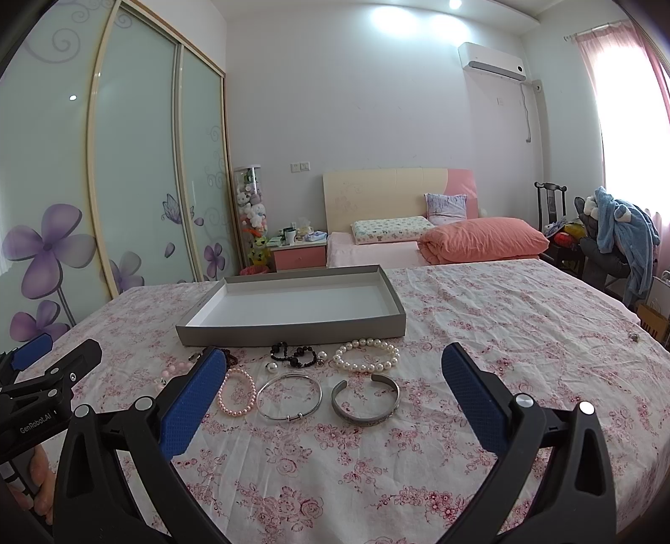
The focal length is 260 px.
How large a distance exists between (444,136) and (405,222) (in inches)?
40.46

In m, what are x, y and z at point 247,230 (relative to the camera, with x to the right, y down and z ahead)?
(-0.780, -0.370, 2.221)

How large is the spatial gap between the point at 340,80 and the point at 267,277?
2338 mm

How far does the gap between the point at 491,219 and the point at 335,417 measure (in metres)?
1.498

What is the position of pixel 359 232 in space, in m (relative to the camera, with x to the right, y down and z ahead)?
(0.184, -0.304, 1.982)

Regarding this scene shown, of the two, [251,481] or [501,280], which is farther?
[501,280]

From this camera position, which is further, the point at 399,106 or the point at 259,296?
the point at 399,106

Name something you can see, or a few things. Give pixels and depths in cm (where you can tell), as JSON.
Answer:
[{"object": "black bead bracelet", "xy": [296, 358]}, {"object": "thin silver bangle", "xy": [289, 397]}, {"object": "open silver cuff", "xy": [365, 399], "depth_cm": 23.2}, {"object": "small pink pearl bracelet", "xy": [237, 393]}, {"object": "coral quilt", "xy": [482, 239], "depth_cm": 117.2}, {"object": "pink floral cloth", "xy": [482, 319], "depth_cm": 33.7}]

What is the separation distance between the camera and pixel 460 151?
7.140 feet

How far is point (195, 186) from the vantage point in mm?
1638

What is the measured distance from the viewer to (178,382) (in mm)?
74

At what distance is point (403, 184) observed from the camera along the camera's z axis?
2234mm

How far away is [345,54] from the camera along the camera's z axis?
6.143ft

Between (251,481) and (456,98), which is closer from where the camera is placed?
(251,481)

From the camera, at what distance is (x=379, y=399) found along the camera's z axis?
0.757ft

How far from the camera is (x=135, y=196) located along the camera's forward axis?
102.0cm

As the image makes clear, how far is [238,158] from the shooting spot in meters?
2.202

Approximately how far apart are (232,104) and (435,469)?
281.4cm
